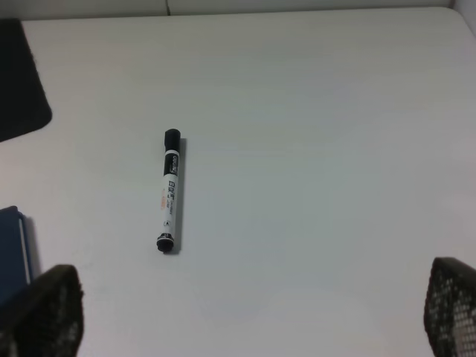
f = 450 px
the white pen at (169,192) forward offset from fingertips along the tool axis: 29 centimetres
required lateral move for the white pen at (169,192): left
